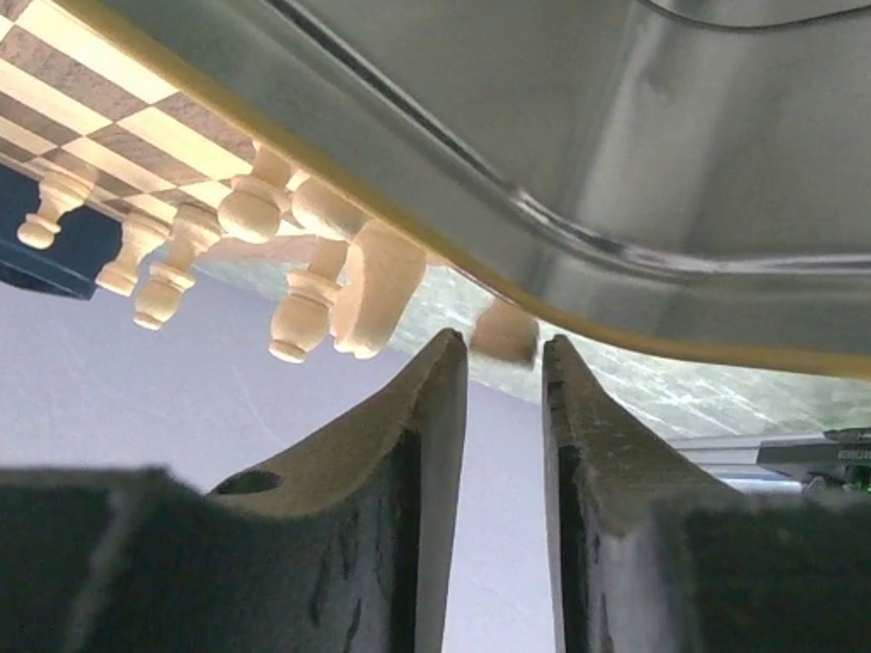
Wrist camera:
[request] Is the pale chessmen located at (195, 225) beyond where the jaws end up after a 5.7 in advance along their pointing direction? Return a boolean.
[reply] false
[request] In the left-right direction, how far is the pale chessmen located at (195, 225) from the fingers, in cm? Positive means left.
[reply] 11.1
